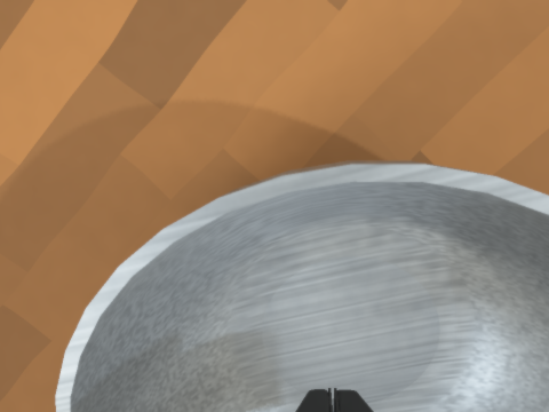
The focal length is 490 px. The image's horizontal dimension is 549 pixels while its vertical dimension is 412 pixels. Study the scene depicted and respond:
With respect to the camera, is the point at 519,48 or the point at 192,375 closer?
the point at 519,48

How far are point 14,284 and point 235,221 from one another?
8.3 cm

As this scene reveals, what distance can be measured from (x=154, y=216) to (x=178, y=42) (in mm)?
48

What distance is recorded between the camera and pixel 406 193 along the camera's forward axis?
0.110m

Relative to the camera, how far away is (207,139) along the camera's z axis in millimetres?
130

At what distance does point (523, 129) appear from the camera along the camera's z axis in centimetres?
12.4

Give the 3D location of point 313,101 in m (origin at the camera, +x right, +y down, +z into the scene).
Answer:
(0.010, -0.027, 0.125)

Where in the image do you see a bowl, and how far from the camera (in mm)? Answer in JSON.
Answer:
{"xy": [368, 301], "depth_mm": 141}

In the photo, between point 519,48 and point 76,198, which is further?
point 76,198

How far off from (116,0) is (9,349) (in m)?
0.115

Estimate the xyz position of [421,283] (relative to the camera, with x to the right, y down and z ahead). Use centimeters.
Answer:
(4.1, 2.2, 13.7)

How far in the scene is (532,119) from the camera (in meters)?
0.123

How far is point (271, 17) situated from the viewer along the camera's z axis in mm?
118

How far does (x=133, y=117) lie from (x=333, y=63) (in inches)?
2.11

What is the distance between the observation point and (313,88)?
12.4 centimetres

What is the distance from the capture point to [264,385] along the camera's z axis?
153 mm

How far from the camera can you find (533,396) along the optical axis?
0.432 feet
